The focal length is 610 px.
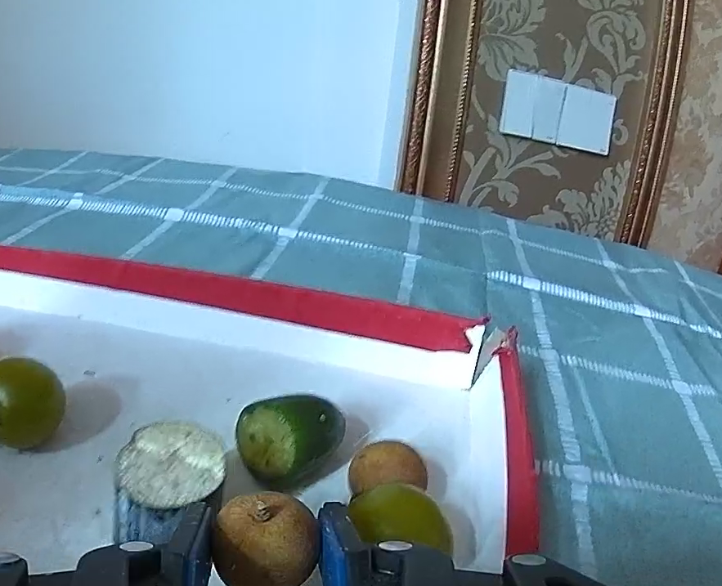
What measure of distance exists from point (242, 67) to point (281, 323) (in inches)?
24.65

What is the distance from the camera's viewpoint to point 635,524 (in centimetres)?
21.8

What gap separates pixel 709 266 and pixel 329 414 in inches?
40.37

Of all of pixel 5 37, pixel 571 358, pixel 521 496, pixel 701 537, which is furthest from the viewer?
pixel 5 37

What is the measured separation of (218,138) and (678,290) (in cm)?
62.7

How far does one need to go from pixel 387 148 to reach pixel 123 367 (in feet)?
2.12

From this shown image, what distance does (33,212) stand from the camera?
433 millimetres

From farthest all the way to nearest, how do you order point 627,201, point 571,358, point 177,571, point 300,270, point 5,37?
1. point 627,201
2. point 5,37
3. point 300,270
4. point 571,358
5. point 177,571

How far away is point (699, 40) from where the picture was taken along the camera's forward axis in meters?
0.83

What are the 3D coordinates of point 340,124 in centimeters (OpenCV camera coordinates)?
(-2.4, -24.0, 85.0)

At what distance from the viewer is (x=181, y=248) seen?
1.306ft

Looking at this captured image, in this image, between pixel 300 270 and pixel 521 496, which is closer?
pixel 521 496

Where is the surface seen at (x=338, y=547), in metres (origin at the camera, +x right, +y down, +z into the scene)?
(-0.003, 0.045, 0.102)

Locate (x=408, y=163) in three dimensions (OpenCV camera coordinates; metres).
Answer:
(0.064, -0.170, 0.789)

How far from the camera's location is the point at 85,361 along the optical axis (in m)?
0.25

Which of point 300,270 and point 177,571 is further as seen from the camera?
point 300,270

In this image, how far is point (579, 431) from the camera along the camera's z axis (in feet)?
0.89

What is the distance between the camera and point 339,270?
0.40 metres

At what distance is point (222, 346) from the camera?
0.28 m

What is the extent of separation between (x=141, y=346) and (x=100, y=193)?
27.1 cm

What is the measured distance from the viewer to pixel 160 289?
0.28 metres

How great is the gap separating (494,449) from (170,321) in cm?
16.1

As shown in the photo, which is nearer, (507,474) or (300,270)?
(507,474)
